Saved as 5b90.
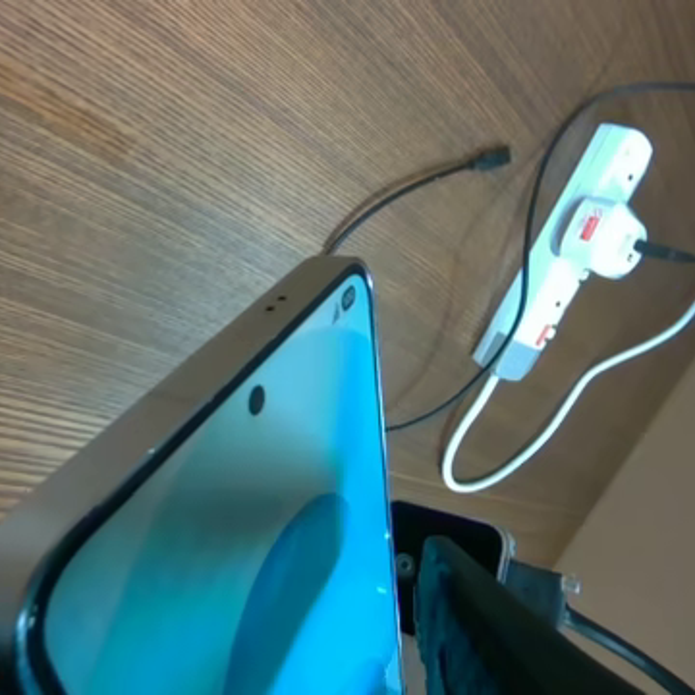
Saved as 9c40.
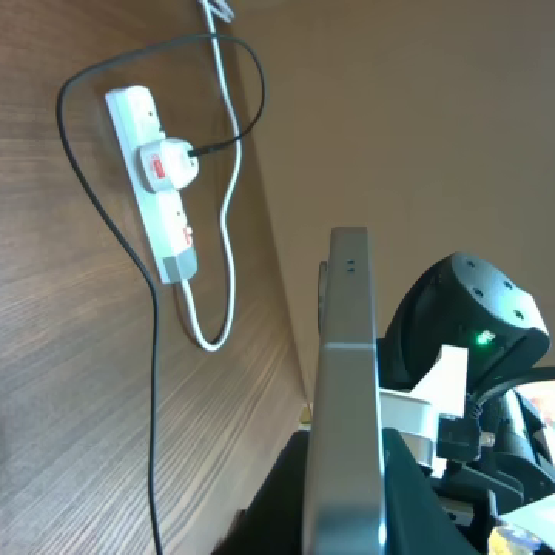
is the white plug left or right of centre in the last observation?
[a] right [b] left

b

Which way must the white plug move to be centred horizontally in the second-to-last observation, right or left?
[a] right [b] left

b

